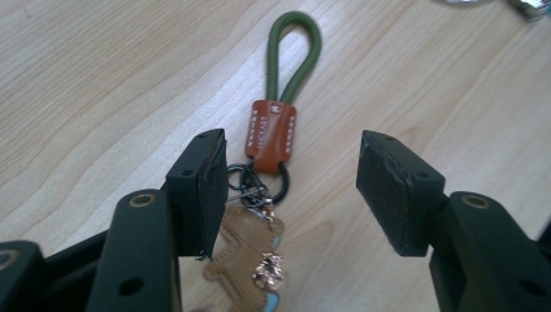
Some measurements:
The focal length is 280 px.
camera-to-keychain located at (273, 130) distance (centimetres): 15.6
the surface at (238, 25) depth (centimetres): 17.8
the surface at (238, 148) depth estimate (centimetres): 16.3
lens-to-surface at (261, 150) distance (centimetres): 15.5
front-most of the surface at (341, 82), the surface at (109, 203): surface at (109, 203)
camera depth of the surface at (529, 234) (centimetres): 17.2
